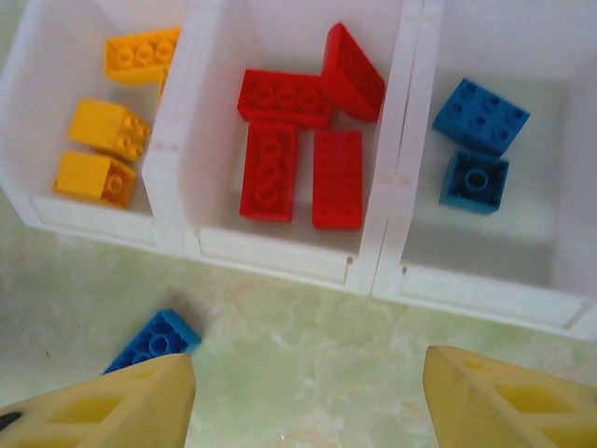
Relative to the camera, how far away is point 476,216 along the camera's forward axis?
0.239m

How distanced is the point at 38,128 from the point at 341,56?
0.670 feet

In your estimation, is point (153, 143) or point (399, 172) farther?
point (153, 143)

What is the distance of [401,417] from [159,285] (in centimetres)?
18.7

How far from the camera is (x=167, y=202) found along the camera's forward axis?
203 millimetres

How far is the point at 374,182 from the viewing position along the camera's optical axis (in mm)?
175

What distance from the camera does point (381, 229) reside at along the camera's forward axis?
17.8 centimetres

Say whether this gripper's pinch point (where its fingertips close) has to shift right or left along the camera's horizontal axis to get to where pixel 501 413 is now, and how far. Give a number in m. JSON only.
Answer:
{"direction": "right", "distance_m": 0.031}

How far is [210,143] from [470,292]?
17.2cm

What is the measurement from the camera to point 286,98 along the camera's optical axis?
250 mm

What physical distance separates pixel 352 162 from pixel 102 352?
22.2 centimetres

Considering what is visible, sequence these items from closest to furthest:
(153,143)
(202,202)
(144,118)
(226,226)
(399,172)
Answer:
1. (399,172)
2. (153,143)
3. (202,202)
4. (226,226)
5. (144,118)

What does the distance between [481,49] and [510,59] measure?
2.2cm

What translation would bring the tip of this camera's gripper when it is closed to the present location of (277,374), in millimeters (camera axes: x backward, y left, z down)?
(-148, 17, 63)

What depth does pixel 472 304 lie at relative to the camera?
19.8 cm

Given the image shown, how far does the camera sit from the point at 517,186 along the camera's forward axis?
23.9 cm

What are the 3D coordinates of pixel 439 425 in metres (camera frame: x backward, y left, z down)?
(-0.084, -0.033, 0.047)

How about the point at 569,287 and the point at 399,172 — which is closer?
the point at 399,172

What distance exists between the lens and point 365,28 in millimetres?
233

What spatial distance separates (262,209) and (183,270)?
0.078 meters

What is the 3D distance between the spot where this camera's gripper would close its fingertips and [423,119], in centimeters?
13.5

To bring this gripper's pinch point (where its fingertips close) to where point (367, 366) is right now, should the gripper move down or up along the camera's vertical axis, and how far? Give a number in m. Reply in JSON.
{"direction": "down", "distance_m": 0.055}

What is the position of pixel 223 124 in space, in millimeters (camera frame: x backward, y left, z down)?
(-234, 50, -65)

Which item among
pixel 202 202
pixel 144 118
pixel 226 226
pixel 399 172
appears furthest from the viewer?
pixel 144 118

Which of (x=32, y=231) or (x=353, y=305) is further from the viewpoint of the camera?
(x=32, y=231)

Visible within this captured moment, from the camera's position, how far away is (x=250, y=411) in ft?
0.782

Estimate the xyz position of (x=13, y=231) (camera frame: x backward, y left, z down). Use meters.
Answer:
(-0.290, 0.232, 0.006)
